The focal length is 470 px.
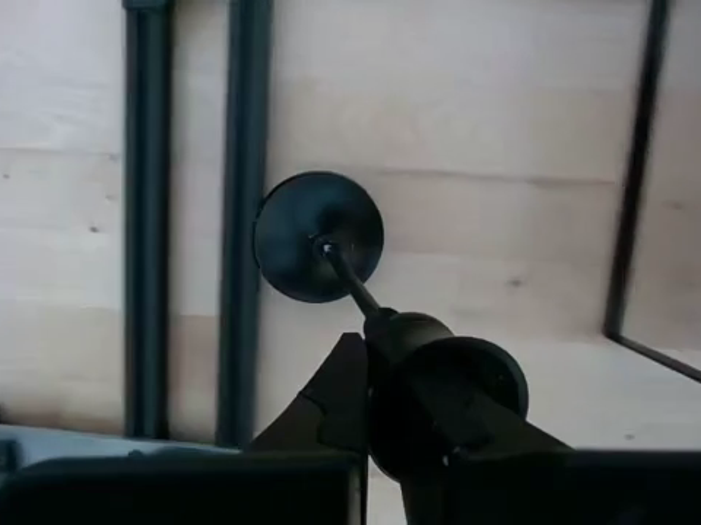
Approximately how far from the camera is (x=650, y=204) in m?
0.271

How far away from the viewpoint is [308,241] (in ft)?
0.796

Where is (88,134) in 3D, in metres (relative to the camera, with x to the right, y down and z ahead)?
(-0.147, -0.071, 0.255)

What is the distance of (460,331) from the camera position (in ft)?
0.929

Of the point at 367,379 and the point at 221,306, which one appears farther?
the point at 221,306

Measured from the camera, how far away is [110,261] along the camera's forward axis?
0.867 feet

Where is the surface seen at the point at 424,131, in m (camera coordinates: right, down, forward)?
(0.041, -0.073, 0.267)

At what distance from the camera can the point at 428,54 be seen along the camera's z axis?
26.1 cm

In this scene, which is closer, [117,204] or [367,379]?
[367,379]

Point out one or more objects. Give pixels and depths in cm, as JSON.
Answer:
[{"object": "candle stick holder", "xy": [320, 238], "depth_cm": 24.1}]

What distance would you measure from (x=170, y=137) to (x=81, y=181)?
0.190ft

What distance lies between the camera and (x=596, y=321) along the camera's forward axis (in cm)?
28.1

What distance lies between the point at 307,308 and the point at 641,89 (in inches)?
8.66

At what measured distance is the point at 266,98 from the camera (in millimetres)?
254

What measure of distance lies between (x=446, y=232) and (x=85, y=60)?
222 millimetres

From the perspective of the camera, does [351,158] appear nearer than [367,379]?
No

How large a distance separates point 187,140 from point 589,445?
0.979ft

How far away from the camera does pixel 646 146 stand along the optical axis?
10.51 inches
